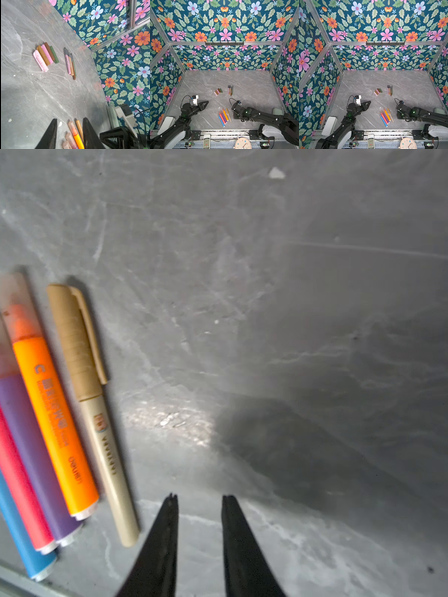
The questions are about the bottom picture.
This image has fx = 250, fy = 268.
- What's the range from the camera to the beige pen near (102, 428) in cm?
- 13.1 centimetres
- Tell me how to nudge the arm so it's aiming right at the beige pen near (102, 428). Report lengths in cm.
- 4.9 centimetres to the left, 0.1 centimetres up
